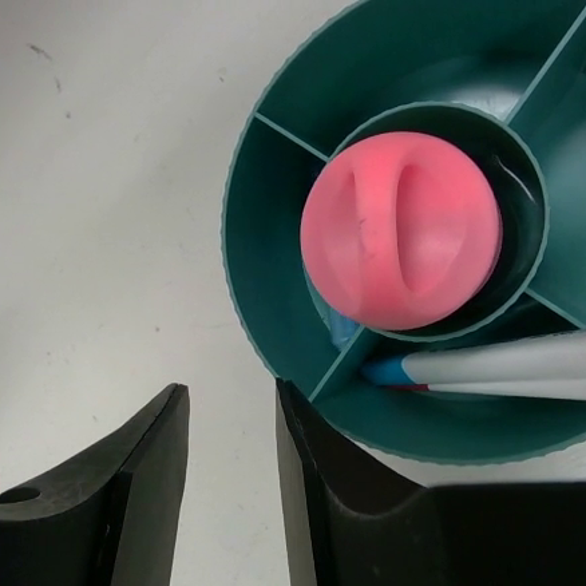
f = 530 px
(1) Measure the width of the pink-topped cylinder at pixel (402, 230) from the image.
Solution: 1.6 inches
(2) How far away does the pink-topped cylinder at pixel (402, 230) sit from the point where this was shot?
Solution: 4.0 inches
